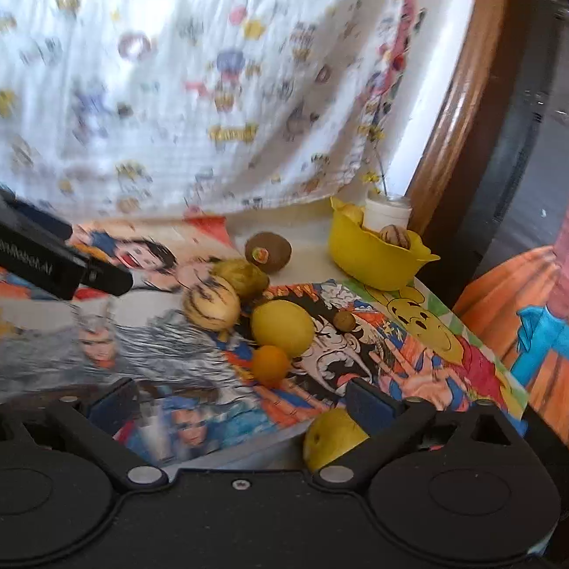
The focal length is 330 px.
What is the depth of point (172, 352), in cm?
27.4
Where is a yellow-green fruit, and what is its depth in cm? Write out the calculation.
Pixel: (282, 324)
Opposite edges: (252, 313), (313, 339)
Apparent size = √((313 − 252)² + (339 − 313)²) = 66 px
True size ≈ 6.2 cm
Depth = focal length × true size ÷ apparent size = 330 × 6.2 ÷ 66 = 31.0 cm
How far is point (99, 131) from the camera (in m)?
0.296
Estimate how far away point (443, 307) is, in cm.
56.4
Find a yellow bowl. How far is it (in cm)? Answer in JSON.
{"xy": [377, 263], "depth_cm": 48.4}
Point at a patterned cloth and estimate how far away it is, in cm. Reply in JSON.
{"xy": [102, 107], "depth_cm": 28.2}
